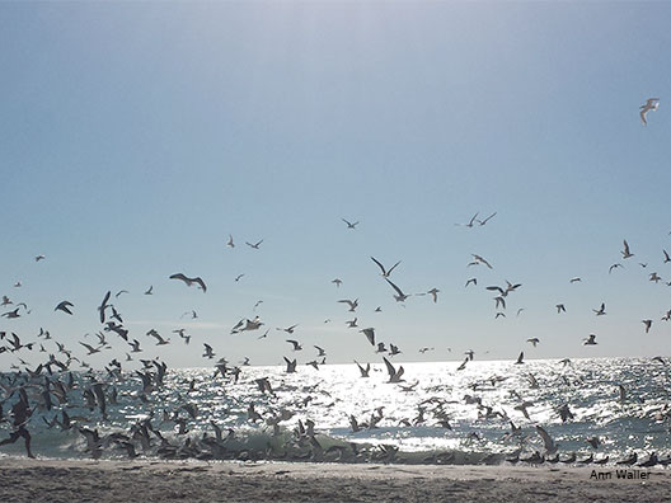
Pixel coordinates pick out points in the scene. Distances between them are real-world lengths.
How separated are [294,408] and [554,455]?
1955 inches

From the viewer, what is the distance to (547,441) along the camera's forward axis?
25801mm

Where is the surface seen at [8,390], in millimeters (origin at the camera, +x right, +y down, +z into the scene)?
(-12357, 5262, 22225)

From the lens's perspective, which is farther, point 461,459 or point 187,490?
point 461,459

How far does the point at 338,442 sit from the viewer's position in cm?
3994

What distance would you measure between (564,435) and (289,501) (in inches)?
1278

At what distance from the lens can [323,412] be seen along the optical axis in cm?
6817

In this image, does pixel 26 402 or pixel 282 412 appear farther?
pixel 282 412

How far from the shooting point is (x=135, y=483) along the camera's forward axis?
64.7 ft

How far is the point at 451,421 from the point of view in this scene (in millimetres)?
54144

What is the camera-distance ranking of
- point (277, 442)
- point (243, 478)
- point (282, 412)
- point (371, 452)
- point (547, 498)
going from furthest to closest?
point (277, 442) > point (371, 452) > point (282, 412) > point (243, 478) > point (547, 498)

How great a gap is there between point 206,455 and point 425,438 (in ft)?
64.2

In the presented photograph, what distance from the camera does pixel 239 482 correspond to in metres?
19.9

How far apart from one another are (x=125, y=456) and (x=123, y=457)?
15.1 inches

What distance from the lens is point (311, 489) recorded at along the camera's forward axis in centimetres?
1863

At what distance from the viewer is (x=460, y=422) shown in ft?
173

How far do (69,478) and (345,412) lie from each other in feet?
162

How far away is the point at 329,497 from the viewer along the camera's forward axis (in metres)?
17.3

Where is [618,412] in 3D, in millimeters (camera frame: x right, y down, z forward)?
(26001, 14805, 54748)

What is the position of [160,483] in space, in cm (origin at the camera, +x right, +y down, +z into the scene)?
(-582, 772, 1964)

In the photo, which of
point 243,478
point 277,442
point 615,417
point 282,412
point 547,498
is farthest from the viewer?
point 615,417

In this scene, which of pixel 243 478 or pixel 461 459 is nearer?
pixel 243 478

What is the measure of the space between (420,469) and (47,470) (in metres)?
14.8
